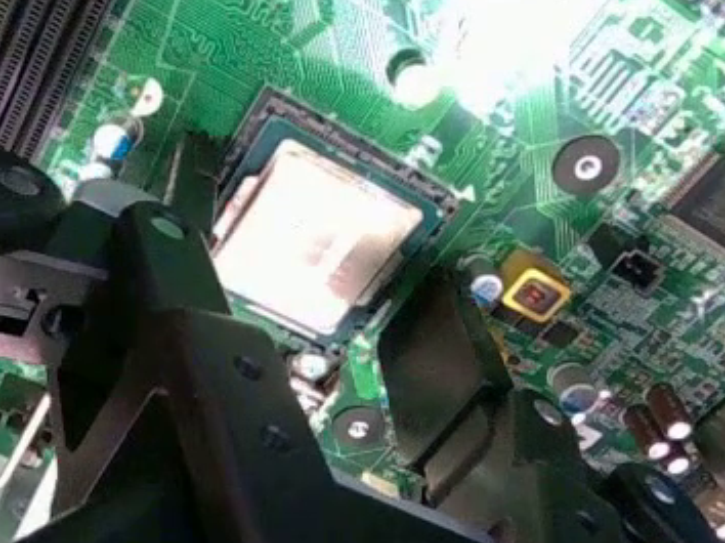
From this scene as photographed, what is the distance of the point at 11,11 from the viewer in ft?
0.411

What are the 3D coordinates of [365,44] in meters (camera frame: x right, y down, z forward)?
(0.000, -0.038, 0.139)

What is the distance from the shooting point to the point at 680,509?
11.9cm

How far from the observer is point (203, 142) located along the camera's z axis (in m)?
0.141

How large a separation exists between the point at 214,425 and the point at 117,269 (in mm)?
34

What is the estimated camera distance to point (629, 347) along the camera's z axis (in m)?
0.181

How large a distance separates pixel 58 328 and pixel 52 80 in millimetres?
51

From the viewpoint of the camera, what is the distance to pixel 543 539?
89mm

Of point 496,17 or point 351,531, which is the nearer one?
point 351,531

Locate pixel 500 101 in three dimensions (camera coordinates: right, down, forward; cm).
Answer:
(2.4, -3.0, 14.8)

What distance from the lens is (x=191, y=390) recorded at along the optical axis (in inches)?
3.18

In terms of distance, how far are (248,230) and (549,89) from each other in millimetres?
59

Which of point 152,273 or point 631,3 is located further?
point 631,3

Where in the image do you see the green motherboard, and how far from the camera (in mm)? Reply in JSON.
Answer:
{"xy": [668, 76], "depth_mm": 149}

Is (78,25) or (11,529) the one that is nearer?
(78,25)

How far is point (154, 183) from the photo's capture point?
147 millimetres

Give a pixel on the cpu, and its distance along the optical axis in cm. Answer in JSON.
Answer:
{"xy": [310, 238], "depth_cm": 15.2}

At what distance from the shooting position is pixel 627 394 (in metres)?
0.188
